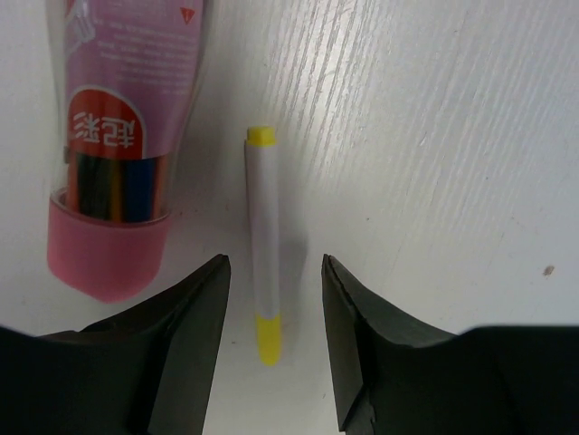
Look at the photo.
Question: Find the true width of the yellow-ended pen at (260,145). Give it in millimeters. Format: JSON
Answer: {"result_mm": 13}

Question: How far does the yellow-ended pen at (260,145) lie from the point of view of this shot, in millimeters? Format: JSON
Answer: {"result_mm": 152}

